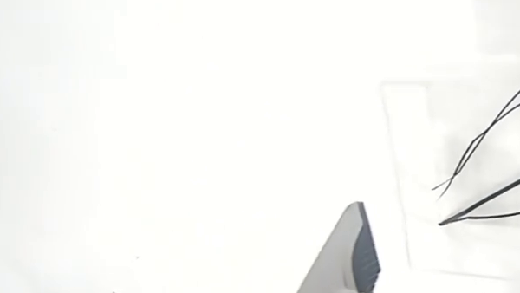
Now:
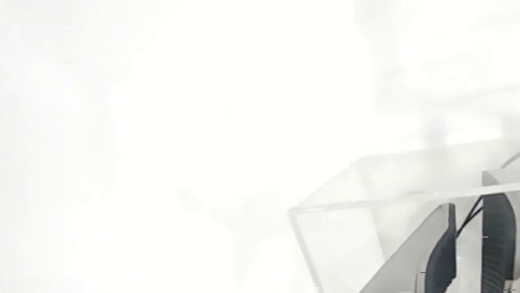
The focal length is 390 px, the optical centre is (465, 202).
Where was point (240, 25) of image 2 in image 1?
out of view
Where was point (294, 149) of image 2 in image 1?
[377, 51]
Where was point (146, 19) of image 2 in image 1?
out of view
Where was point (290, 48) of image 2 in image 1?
out of view
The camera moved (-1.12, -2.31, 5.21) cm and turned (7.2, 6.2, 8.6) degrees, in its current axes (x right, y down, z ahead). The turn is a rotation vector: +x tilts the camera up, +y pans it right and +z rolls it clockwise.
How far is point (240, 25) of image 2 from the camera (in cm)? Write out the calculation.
In image 1: out of view, so can't triangulate
Depth ≈ 12.7 cm
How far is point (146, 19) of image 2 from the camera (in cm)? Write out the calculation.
In image 1: out of view, so can't triangulate
Depth ≈ 12.9 cm
